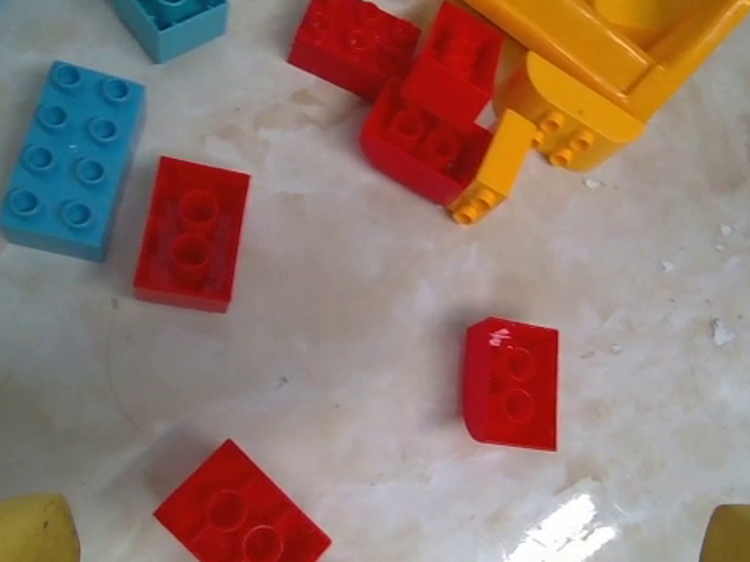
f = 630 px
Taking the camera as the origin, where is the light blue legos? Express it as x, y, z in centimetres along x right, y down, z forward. [-10.6, -4.8, 21.2]
